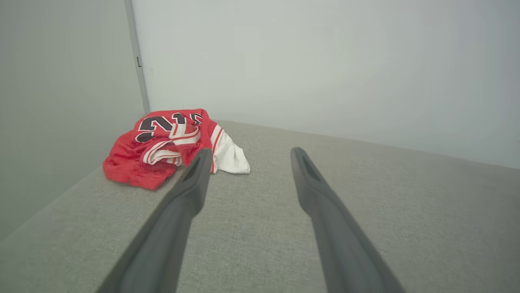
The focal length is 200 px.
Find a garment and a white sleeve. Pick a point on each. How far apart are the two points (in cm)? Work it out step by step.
Garment: at (163, 143), depth: about 32.1 cm
White sleeve: at (230, 161), depth: about 34.3 cm
Gap across the image: about 11.0 cm
Depth gap = 34.3 - 32.1 = 2.2 cm
Total distance = sqrt(gap across the image^2 + depth gap^2) = sqrt(11.0^2 + 2.2^2) = 11.2 cm
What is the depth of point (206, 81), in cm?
72.2
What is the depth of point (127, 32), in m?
0.649
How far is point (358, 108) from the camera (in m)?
0.655
